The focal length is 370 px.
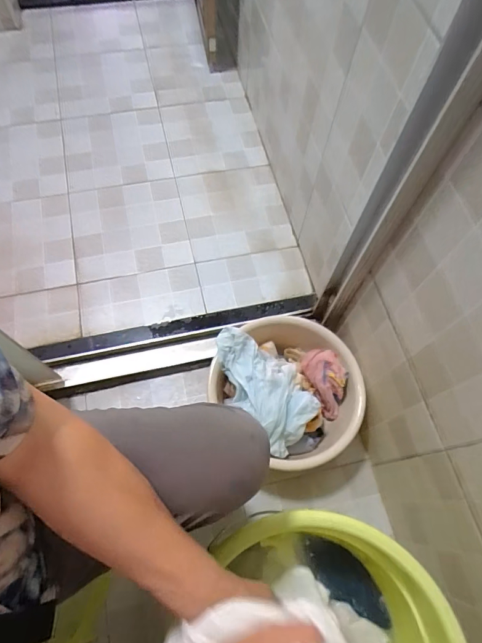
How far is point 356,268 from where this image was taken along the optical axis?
2.232ft

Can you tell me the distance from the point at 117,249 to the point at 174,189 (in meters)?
0.249

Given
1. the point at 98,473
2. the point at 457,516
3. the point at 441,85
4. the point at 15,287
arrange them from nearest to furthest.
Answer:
the point at 98,473 < the point at 441,85 < the point at 457,516 < the point at 15,287

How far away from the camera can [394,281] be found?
1.973ft

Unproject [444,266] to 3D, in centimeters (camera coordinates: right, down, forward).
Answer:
(26.2, -6.9, 48.7)

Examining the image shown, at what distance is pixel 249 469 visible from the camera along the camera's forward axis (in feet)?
1.133

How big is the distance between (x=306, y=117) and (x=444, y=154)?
51.5 centimetres

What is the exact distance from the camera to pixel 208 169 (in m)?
1.104

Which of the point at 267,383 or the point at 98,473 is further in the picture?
the point at 267,383

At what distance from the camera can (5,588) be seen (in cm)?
27.6

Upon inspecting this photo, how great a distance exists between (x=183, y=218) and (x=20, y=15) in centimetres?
97.5

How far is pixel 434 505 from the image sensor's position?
59.4 cm

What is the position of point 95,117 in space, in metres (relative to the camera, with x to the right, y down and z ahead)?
(-0.409, -0.565, 1.088)

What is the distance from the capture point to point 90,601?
0.578 m

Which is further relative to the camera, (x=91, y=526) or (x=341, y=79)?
(x=341, y=79)

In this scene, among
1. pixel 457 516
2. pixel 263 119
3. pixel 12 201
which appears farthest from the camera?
pixel 263 119

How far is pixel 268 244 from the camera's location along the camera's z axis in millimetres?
1011

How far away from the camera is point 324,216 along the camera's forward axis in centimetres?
88.8

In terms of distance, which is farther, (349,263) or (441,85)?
(349,263)

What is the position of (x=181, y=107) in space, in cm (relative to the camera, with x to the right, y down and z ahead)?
(-17.9, -63.9, 117.8)

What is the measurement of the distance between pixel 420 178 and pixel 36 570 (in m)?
0.614

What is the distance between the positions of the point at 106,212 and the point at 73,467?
85.3 cm

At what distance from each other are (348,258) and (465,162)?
0.279m
